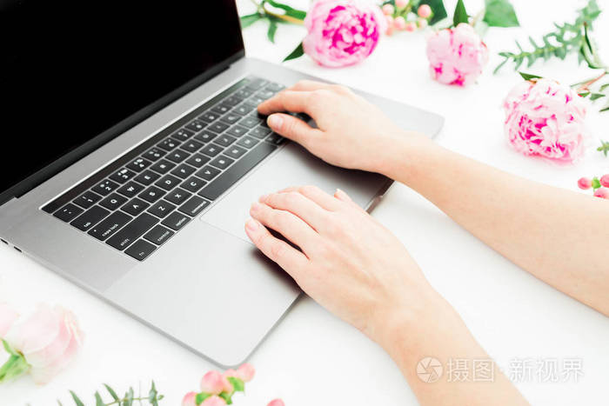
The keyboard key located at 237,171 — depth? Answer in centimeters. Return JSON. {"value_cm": 63.1}
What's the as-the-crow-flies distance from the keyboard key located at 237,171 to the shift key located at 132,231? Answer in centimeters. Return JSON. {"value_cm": 11.0}
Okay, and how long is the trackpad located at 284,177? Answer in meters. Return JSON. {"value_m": 0.163}
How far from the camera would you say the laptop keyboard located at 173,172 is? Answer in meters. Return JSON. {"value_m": 0.626}
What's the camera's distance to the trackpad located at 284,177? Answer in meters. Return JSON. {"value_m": 0.631}
